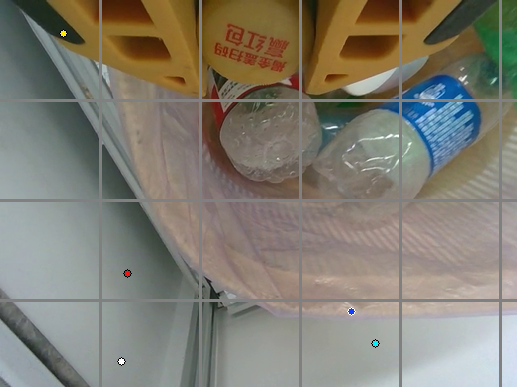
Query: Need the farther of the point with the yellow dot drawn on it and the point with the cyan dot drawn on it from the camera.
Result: The point with the cyan dot drawn on it.
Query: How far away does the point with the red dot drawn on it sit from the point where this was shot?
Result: Approx. 481 millimeters.
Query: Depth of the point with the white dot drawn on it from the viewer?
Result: Approx. 387 millimeters.
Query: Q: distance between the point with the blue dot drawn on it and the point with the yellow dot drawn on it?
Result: Approx. 140 millimeters.
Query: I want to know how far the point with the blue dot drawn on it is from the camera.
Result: Approx. 141 millimeters.
